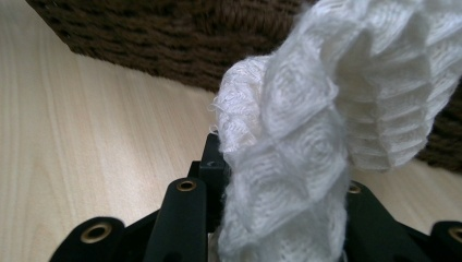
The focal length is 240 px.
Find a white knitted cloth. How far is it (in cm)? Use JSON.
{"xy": [364, 63], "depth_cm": 5.7}
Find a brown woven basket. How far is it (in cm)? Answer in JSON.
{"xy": [180, 39], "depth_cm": 13.1}
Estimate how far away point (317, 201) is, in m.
0.057
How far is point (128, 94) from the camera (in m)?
0.174
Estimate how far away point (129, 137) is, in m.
0.157
